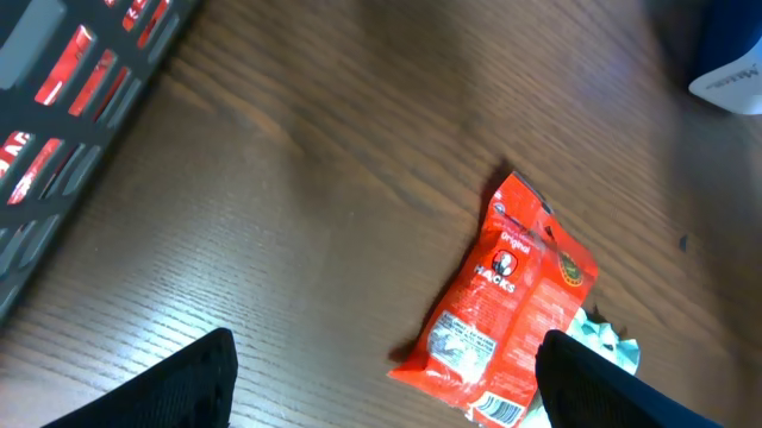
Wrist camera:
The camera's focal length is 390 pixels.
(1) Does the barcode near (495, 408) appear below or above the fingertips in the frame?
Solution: below
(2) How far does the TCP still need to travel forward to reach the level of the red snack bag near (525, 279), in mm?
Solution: 147
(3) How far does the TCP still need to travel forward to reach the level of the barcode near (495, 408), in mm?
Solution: 111
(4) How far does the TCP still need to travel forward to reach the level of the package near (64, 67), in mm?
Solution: 51
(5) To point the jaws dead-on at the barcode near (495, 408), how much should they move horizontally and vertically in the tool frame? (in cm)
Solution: 7.9 to the right, 16.8 down
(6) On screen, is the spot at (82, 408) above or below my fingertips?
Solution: below
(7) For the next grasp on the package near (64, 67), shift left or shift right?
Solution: left
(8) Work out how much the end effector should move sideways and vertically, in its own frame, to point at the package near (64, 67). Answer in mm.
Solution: 94 to the left, 62 up
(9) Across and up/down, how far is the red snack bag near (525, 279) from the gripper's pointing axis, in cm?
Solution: 9.7 to the right, 8.4 down
